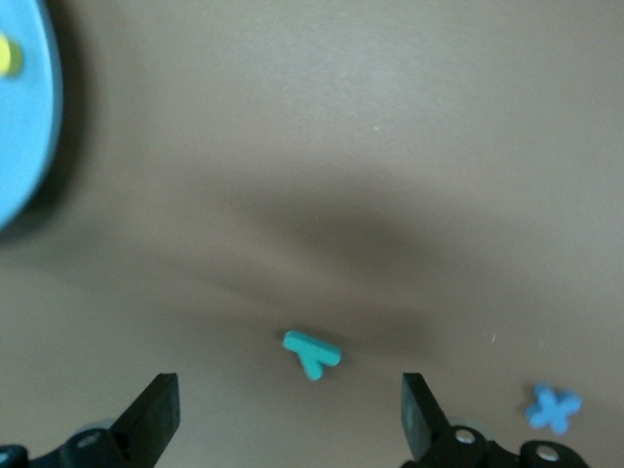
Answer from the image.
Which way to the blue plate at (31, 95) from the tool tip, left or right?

Left

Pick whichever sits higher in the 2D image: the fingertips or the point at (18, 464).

The fingertips

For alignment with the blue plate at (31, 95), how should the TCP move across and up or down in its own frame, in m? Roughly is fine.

0.14 m to the left; 0.13 m up

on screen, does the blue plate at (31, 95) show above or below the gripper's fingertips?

Above

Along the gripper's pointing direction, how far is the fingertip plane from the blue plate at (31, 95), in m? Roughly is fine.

Around 0.04 m

